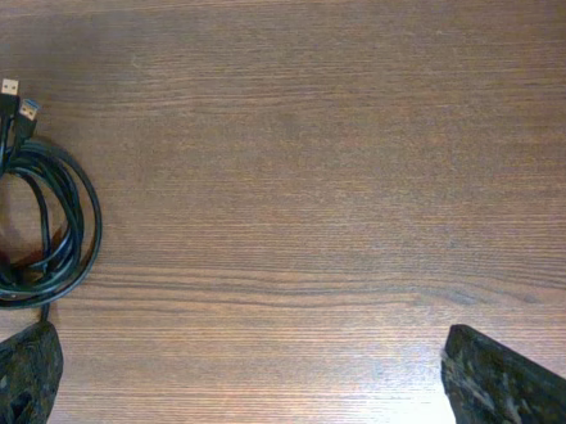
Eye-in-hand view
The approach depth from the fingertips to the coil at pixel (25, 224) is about 0.25 meters.
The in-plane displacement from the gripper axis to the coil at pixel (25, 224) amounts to 0.20 meters to the left and 0.11 meters down.
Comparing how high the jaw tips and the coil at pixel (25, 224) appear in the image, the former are lower.
